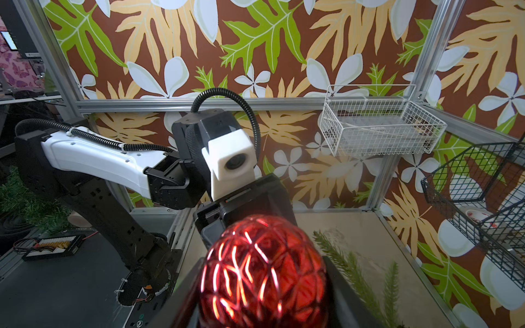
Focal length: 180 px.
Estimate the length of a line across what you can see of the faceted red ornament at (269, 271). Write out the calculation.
Physical size ≈ 4.9 cm
Edges: (201, 271), (325, 271)
Apparent size = 325 − 201 = 124 px
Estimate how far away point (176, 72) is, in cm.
52.1
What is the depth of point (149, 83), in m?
0.534
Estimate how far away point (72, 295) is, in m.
0.501
